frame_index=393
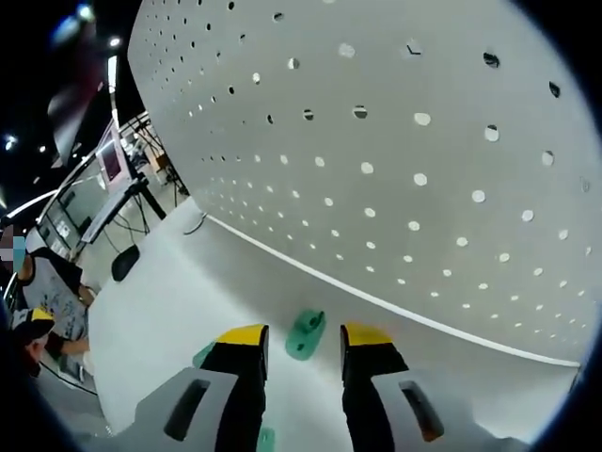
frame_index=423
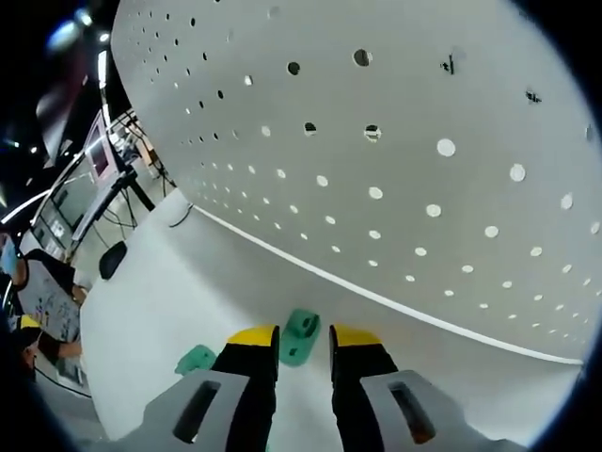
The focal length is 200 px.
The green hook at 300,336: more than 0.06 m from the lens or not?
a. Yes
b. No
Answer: a
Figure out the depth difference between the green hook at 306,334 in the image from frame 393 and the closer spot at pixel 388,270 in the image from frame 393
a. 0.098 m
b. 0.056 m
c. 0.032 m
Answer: c
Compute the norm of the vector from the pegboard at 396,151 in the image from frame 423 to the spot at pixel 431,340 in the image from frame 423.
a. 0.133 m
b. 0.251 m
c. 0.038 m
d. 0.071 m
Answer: a
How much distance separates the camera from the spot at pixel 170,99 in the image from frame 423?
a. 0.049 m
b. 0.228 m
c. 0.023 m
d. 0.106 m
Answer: d
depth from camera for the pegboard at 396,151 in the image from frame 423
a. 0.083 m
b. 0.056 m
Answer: b
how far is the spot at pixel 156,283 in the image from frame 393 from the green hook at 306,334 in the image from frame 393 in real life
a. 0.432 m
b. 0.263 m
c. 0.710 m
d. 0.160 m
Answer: b
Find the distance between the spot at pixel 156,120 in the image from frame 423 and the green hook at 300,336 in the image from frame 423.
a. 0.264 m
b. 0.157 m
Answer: a
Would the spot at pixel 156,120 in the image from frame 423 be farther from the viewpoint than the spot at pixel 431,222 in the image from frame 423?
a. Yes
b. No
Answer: a
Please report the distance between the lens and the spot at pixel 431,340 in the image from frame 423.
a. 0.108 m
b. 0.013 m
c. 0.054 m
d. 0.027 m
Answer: a
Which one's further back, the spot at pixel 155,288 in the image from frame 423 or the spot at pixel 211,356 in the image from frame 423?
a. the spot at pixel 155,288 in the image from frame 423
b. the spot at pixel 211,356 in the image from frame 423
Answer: a
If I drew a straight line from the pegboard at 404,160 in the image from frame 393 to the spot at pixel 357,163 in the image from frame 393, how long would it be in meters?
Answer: 0.022 m
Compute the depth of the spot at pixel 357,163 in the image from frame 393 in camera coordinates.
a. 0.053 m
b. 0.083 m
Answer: b
